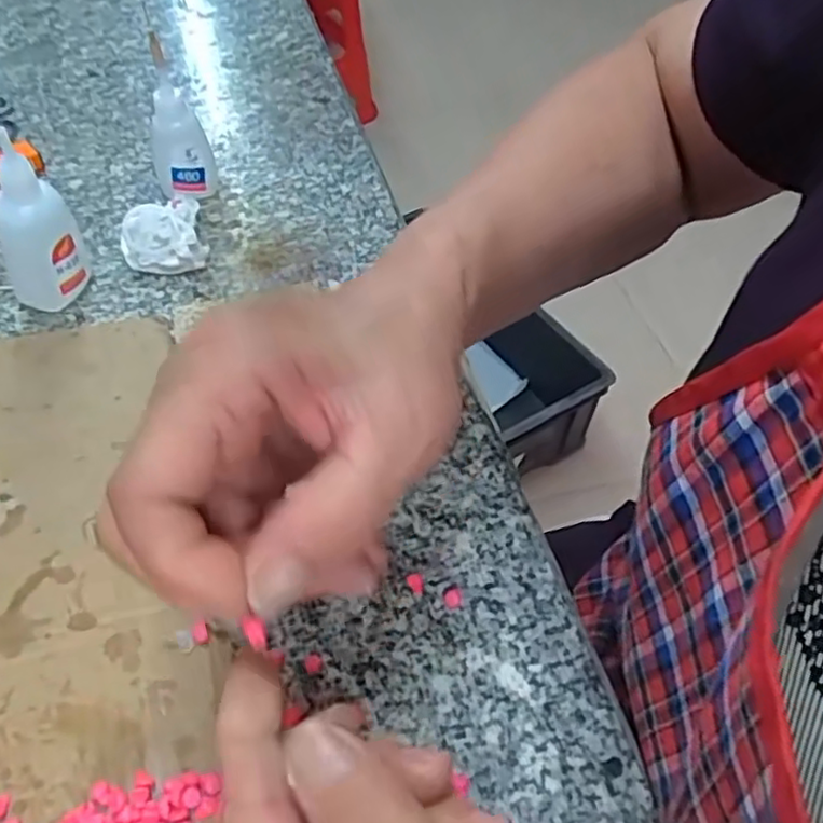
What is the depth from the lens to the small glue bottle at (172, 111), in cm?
40.5
